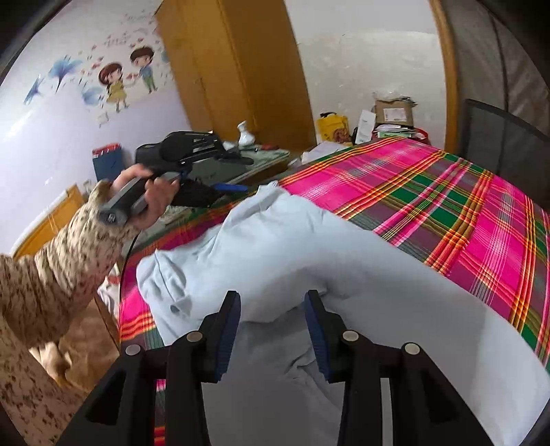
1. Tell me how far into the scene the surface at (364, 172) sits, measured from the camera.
Depth: 0.358 m.
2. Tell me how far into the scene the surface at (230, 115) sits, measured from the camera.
Depth: 1.104 m.
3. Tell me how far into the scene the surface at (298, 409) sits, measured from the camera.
Depth: 0.113 m.
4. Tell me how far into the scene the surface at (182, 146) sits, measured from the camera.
Depth: 0.255 m.
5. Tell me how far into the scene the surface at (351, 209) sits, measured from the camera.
Depth: 0.286 m.
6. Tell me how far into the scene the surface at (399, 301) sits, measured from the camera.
Depth: 0.159 m.
